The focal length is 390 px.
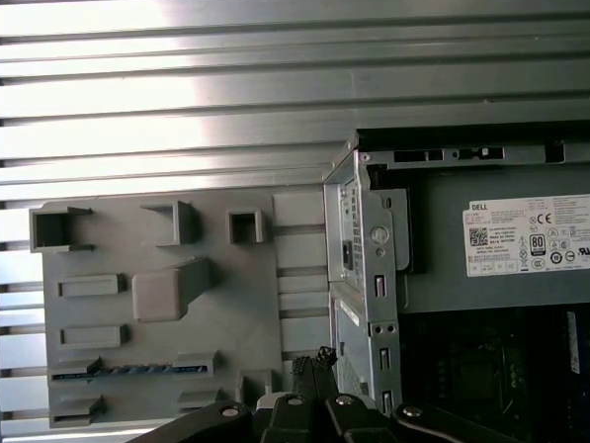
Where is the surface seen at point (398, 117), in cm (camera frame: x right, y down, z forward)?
(10.1, -10.2, 38.3)

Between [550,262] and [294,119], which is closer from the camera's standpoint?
[550,262]

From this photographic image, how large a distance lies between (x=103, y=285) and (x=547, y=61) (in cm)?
47.9

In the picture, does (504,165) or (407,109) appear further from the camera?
(407,109)

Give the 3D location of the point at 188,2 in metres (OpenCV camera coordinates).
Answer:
(-0.105, -0.215, 0.380)

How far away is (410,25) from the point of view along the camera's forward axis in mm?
386

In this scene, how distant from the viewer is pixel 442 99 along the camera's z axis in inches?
15.16

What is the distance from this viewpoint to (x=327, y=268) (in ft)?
1.222

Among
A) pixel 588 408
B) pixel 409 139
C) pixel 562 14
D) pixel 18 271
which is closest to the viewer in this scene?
pixel 409 139

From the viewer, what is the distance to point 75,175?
371mm

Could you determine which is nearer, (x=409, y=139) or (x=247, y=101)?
(x=409, y=139)

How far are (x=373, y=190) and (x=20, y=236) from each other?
13.60 inches

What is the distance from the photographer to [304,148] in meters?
0.379

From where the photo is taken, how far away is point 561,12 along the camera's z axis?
39.2 centimetres

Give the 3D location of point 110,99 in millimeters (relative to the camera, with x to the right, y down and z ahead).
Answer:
(-180, -119, 375)

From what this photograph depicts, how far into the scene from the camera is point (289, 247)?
376mm

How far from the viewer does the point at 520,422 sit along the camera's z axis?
362mm

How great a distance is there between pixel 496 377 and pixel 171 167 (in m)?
0.361

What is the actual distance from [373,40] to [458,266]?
0.261 metres

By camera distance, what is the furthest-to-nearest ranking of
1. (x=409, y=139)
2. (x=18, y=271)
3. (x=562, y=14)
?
(x=562, y=14)
(x=18, y=271)
(x=409, y=139)

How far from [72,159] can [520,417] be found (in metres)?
0.487

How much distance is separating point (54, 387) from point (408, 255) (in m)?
0.347

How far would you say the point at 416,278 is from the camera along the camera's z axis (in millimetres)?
220
